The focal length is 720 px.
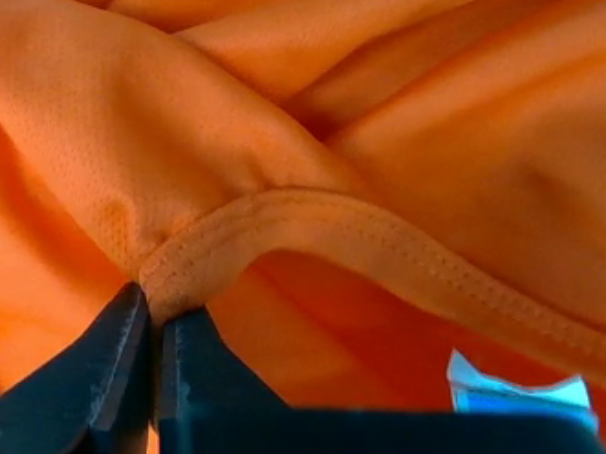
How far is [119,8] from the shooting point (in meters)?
0.166

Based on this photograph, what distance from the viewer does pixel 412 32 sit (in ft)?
0.531

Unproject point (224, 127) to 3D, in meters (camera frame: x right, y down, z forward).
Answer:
(-0.017, -0.021, 0.152)

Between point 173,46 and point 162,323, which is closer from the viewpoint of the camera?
point 162,323

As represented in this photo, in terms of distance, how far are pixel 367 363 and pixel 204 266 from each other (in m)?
0.061

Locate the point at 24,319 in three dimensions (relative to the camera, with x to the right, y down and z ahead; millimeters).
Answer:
(-79, 26, 195)

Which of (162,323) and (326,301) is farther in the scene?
(326,301)

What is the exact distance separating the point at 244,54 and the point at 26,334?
104mm

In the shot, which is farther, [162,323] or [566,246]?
[566,246]

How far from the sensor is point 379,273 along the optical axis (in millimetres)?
168

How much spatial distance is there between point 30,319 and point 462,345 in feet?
0.379

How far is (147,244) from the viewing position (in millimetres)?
143

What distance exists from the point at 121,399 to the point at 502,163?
0.360 ft

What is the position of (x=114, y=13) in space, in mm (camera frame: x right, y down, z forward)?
(-42, -48, 157)

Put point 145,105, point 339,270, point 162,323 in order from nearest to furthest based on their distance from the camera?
point 162,323 < point 145,105 < point 339,270

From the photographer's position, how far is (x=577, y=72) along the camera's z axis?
6.29 inches

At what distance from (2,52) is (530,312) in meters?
0.134

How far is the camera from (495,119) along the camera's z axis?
0.163m

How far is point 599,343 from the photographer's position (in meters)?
0.182

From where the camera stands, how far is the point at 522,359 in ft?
0.602

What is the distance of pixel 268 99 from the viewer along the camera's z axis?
165mm

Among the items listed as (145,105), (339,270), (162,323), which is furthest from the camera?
(339,270)
